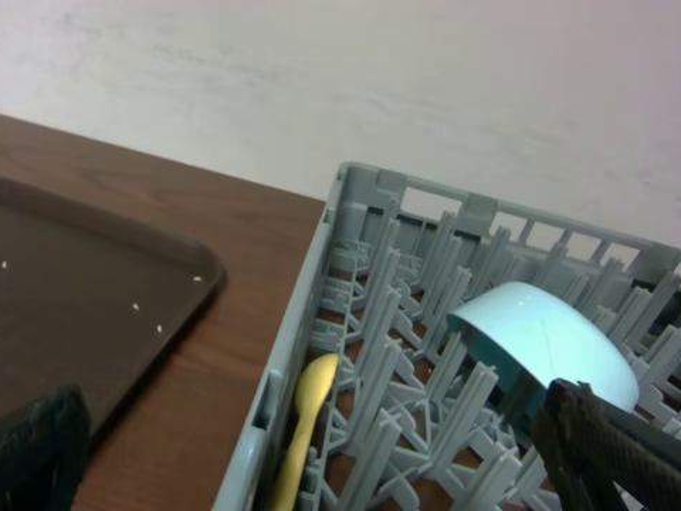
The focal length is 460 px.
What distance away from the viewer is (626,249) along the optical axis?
19.30 inches

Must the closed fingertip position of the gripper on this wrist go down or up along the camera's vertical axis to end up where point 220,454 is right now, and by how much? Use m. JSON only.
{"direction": "down", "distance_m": 0.084}

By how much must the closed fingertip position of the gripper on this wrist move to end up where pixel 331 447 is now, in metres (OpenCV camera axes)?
(0.002, 0.079, 0.178)

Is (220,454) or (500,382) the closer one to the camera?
(220,454)

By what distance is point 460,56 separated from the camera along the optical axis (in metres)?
0.522

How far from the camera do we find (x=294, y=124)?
57.1 cm

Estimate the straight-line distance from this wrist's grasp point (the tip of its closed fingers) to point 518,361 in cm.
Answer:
18.3

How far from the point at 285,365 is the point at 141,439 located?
0.406ft

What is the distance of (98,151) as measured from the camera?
1.903ft

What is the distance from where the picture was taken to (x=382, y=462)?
0.210 meters

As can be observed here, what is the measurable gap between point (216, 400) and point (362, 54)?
0.413 metres

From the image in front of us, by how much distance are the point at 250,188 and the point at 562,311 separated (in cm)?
42.5

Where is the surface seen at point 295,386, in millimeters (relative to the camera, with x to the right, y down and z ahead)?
(-29, 83, 289)

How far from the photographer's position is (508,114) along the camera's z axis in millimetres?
545

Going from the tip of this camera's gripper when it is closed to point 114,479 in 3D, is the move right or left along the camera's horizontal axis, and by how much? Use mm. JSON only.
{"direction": "left", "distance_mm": 114}

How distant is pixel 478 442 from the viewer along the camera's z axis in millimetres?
304

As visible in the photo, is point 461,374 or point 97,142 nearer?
point 461,374

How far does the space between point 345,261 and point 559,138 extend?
299mm

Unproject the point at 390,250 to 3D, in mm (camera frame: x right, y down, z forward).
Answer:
(36, -4, 344)

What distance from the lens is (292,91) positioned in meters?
0.554

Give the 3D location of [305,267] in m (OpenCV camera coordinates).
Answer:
(-0.021, 0.007, 0.278)

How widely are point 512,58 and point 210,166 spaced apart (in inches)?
15.25

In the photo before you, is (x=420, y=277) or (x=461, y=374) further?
(x=420, y=277)

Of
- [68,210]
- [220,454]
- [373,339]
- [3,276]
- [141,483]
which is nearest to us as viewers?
[141,483]

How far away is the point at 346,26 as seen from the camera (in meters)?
0.517

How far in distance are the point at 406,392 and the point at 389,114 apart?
0.349 metres

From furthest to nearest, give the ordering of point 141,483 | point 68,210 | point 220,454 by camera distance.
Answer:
point 68,210 > point 220,454 > point 141,483
